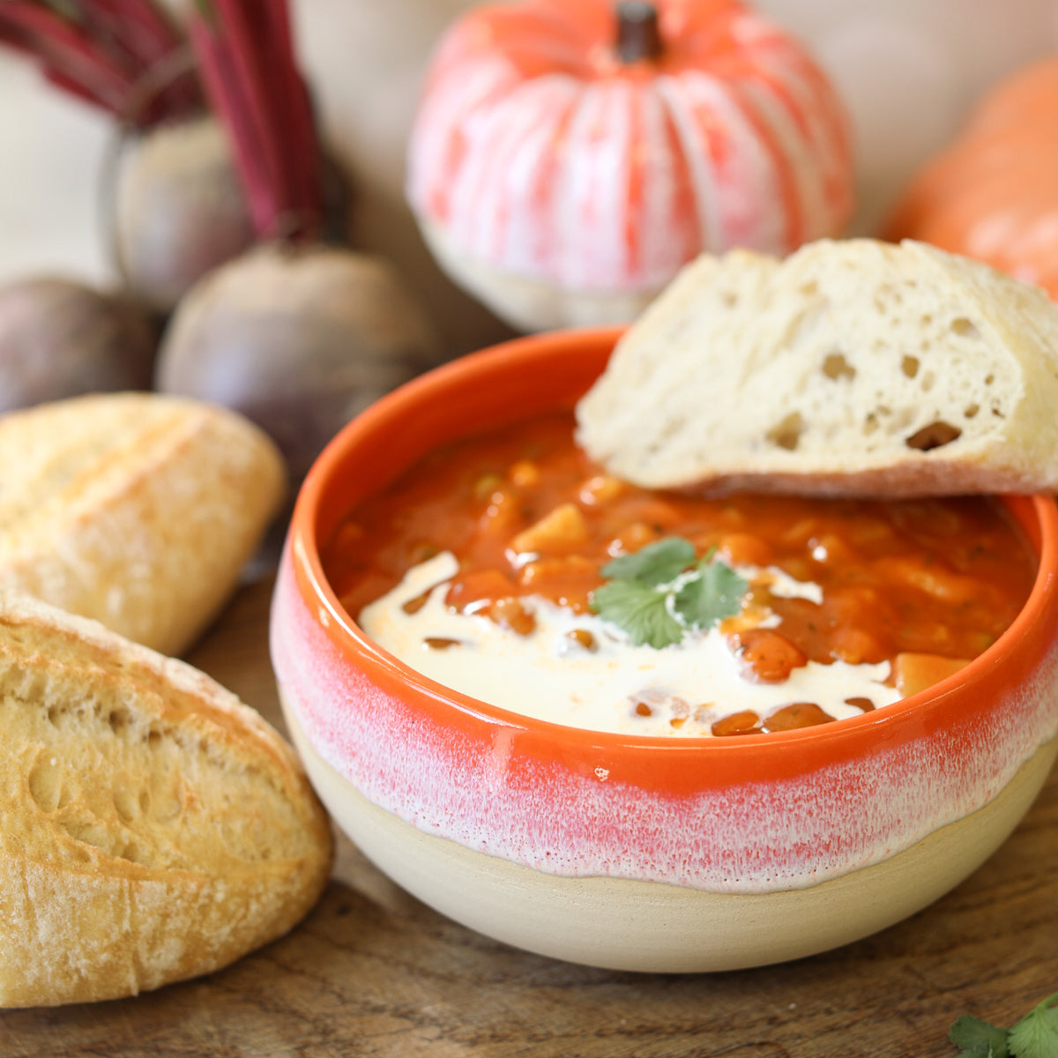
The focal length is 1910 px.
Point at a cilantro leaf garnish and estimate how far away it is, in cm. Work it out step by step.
Location: (666, 592)
Opposite edges: (591, 599), (747, 585)
Size in pixels = √((747 − 591)² + (599 − 585)²) = 157 px
True size ≈ 2.8 cm
Distance from the camera = focal length × true size / size in pixels = 1910 × 2.8 / 157 = 34.1 cm
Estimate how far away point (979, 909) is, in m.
0.347
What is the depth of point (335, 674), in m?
0.325
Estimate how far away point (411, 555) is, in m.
0.366
